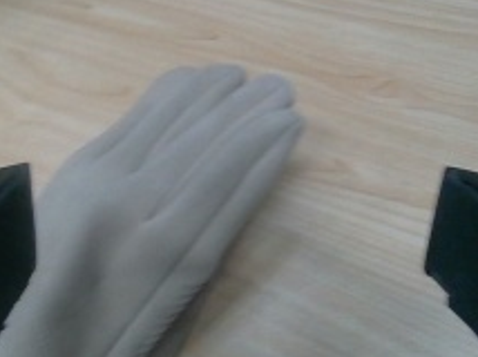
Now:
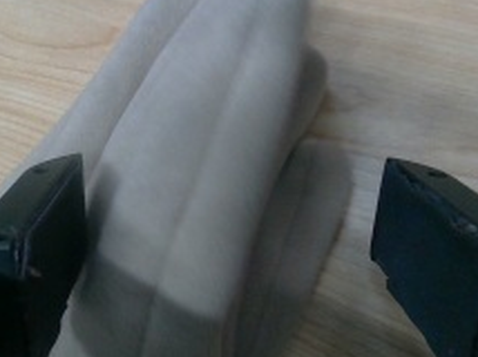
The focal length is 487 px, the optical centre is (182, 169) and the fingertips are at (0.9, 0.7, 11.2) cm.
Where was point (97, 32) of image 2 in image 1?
[116, 88]
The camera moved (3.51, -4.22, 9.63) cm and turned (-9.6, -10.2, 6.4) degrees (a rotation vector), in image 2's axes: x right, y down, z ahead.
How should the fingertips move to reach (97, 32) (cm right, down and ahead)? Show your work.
Match in image 1: (116, 88)
Lens distortion: small
Corrected for the turn = (116, 88) rotated by (9.6, 10.2, -6.4) degrees = (189, 6)
Parallax in x = 189 - 97 = 92 px
Pixels from centre = 189 - 182 = 7 px
Depth = (focal length * move right - pixels from centre * move ahead) / parallax = (487 * 3.51 - 7 * 9.63) / 92 = (1709.37 - 67.41) / 92 = 1641.96 / 92 = 17.8 cm
Right of the camera = (x - centre x) * depth / focal length = (97 - 182) * 17.8 / 487 = -3.1 cm
Down from the camera = (y - centre y) * depth / focal length = (32 - 169) * 17.8 / 487 = -5.0 cm
From the fingertips = (right, down, depth) - fingertips = (-3.1, -5.0, 17.8) - (0.9, 0.7, 11.2) = (-4.0, -5.7, 6.6) cm
Between the fingers? no
